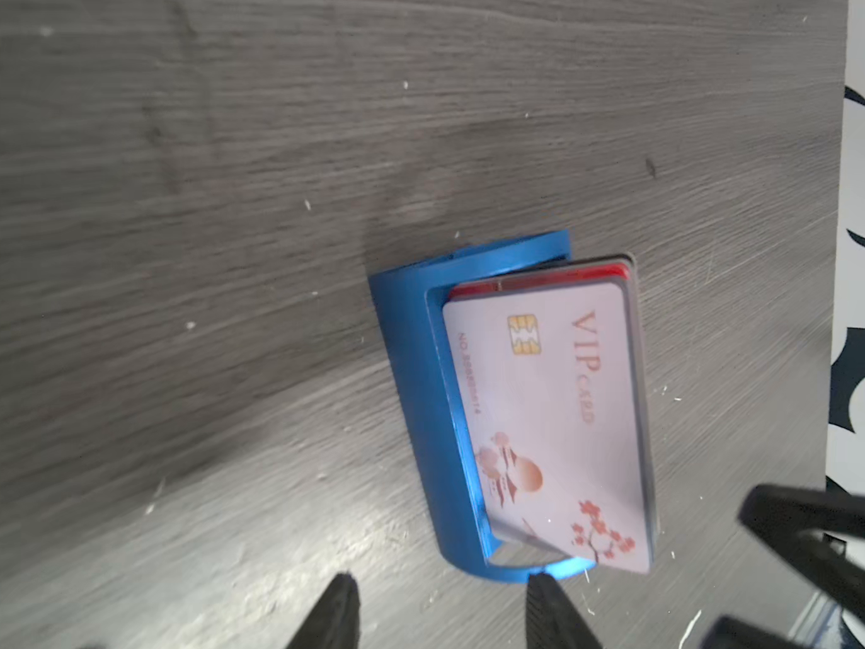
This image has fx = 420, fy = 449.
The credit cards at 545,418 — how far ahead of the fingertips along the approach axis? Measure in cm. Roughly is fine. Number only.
5
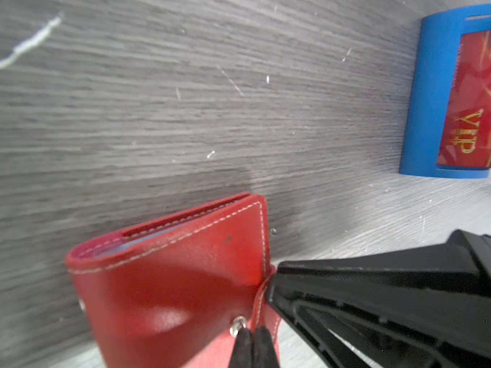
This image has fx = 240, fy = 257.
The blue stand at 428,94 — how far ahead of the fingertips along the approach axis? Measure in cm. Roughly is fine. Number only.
13
